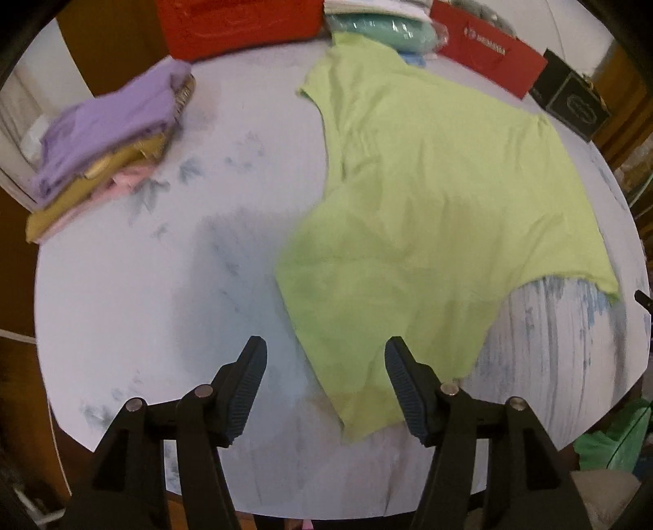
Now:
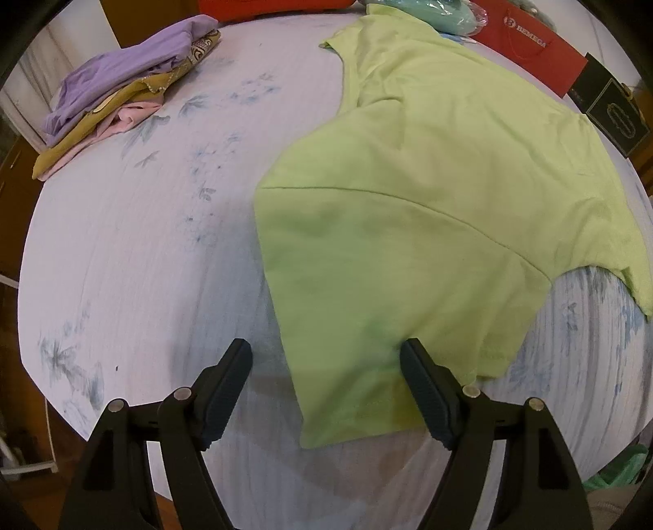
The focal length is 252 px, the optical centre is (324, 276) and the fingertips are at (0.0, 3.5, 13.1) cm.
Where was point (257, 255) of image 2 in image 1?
[286, 319]
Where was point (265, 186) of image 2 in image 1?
[283, 266]
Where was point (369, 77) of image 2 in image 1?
[348, 134]
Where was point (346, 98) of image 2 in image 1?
[331, 163]
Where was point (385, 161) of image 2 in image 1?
[371, 232]
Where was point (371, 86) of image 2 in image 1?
[351, 145]
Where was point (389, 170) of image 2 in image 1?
[376, 240]
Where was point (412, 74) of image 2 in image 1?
[383, 121]
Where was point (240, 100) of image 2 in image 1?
[235, 167]
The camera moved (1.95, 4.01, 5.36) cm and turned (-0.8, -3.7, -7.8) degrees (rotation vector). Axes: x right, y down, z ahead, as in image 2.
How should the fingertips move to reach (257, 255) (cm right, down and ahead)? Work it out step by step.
In image 1: (286, 319)
Lens distortion: small
Without the rotation = (286, 319) rotated by (0.8, 3.7, 7.8) degrees = (297, 311)
Disparity in y = 311 − 255 = 56 px
Pixels from centre = 311 − 276 = 35 px
Depth = (focal length × move down − pixels from centre × move ahead) / disparity = (252 × 4.01 − 35 × 5.36) / 56 = (1010.52 − 187.6) / 56 = 822.92 / 56 = 14.7 cm
Right of the camera = (x − centre x) × depth / focal length = (257 − 324) × 14.7 / 252 = -3.9 cm
Down from the camera = (y − centre y) × depth / focal length = (255 − 276) × 14.7 / 252 = -1.2 cm
Offset = (right, down, depth) − fingertips = (-3.9, -1.2, 14.7) − (0.0, 3.5, 13.1) = (-3.9, -4.7, 1.6) cm
Would the fingertips close on that exact spot? no
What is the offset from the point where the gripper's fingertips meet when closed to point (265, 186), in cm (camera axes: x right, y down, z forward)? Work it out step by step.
In image 1: (283, 266)
Lens distortion: too large to triangulate
Estimated depth ≈ 13.8 cm
Right of the camera ≈ -3.4 cm
Down from the camera ≈ -5.3 cm
Offset = (right, down, depth) − fingertips = (-3.4, -5.3, 13.8) − (0.0, 3.5, 13.1) = (-3.4, -8.8, 0.7) cm
Would the fingertips close on that exact spot? no
